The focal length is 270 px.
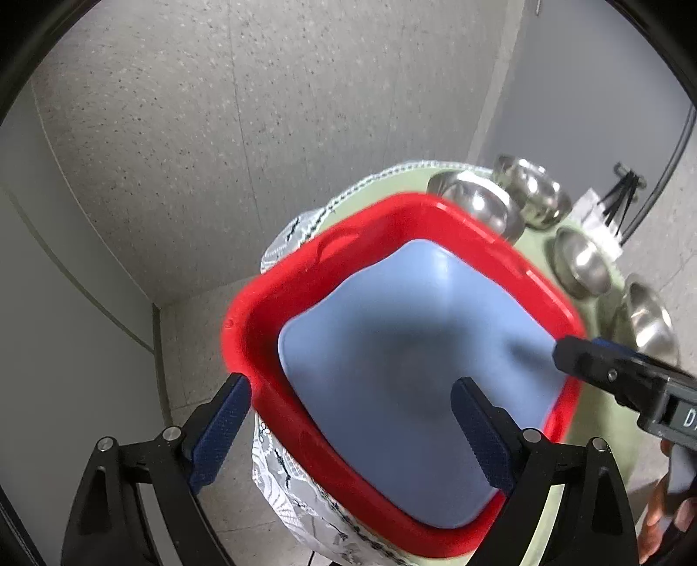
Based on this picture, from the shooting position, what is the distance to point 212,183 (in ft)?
2.799

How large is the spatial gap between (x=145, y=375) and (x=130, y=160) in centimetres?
92.0

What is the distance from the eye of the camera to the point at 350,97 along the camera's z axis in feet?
2.469

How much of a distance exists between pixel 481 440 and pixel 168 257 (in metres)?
1.294

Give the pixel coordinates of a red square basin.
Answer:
(392, 209)

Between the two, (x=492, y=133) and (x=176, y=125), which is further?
(x=492, y=133)

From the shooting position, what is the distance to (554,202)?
1.028ft

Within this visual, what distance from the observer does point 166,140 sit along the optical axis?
2.042ft

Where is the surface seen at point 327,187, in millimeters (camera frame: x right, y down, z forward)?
(-65, -484, 1087)

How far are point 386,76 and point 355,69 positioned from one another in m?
0.125

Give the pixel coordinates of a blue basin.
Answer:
(392, 348)

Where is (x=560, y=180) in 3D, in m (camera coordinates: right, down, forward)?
(1.007, -0.561, 0.864)

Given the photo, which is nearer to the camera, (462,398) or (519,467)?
(519,467)

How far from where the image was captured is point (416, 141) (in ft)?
3.312

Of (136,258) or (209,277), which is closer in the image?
(136,258)

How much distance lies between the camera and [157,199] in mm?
782

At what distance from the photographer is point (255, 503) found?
0.864 metres

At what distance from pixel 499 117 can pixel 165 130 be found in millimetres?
1464

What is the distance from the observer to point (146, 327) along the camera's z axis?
111.2cm
